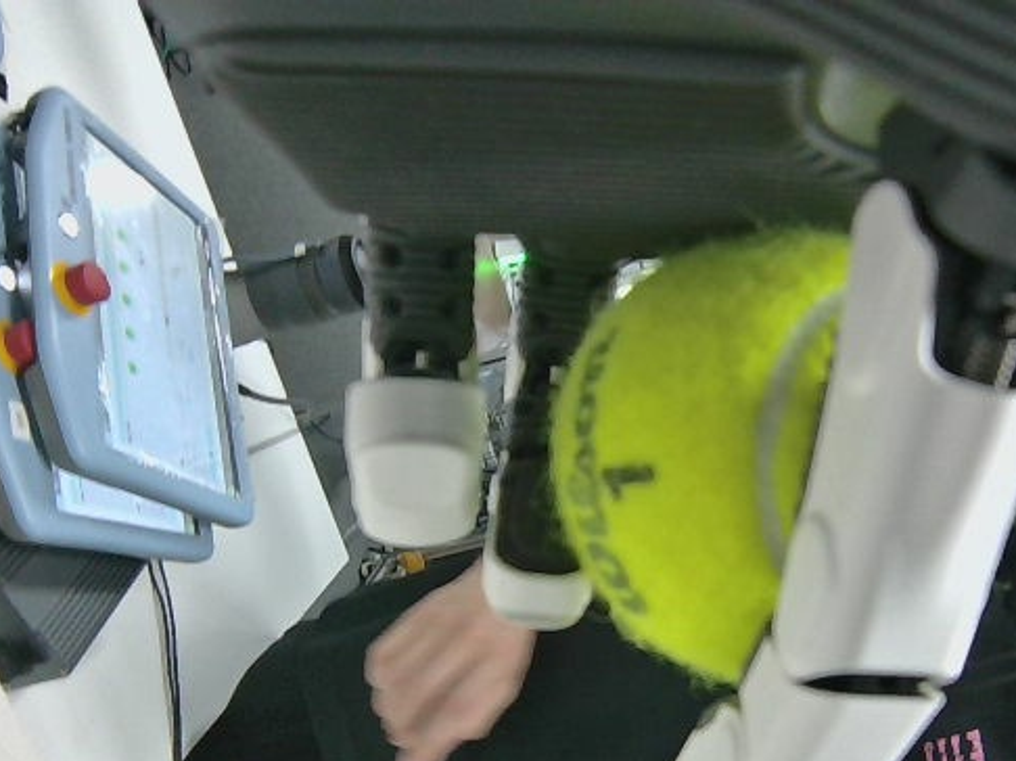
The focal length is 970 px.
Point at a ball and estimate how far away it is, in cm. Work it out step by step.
Location: (701, 463)
Edge pixels: (636, 642), (723, 239)
Apparent span = √((723 − 636)² + (642 − 239)²) = 412 px
True span ≈ 4.6 cm
Depth = focal length × true span / apparent span = 970 × 4.6 / 412 = 10.8 cm
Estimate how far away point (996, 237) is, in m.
0.066
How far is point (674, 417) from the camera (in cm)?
9.8
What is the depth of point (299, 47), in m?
0.076
